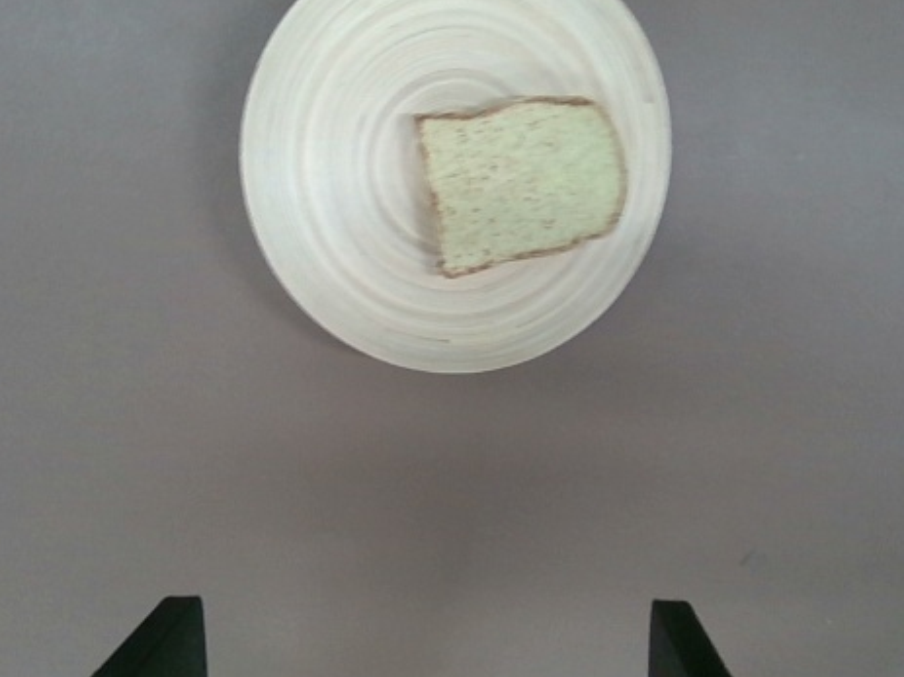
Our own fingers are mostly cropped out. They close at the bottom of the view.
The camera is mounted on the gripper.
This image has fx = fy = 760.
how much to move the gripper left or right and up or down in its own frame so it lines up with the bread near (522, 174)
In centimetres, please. right 4.4 centimetres, up 16.1 centimetres
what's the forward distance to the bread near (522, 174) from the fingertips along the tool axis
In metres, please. 0.396 metres
